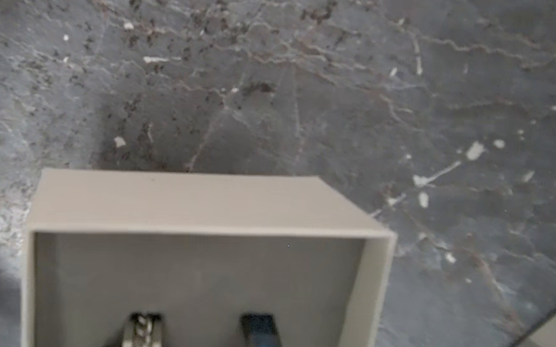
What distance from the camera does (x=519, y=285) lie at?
0.177 metres

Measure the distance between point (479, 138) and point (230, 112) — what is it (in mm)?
79

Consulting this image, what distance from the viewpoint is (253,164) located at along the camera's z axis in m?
0.140

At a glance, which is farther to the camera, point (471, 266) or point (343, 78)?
point (471, 266)

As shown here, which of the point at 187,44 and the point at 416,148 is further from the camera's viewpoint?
the point at 416,148

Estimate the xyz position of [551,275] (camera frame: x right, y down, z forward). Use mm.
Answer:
(85, 30, 179)

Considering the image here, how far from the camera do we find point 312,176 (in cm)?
14.6

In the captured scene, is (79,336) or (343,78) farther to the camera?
(343,78)

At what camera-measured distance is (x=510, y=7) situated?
150 mm

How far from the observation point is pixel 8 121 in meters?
0.114

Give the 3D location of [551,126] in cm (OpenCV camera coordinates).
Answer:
(8.0, -1.5, 16.4)

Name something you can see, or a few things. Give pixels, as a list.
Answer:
- open box (192,199)

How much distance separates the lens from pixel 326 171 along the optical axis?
0.483ft

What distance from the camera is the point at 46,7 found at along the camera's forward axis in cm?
10.9

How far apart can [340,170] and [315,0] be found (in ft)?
0.164

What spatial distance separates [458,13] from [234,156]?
7.8 centimetres

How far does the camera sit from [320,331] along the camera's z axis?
12.7cm

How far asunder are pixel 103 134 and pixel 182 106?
0.086 ft
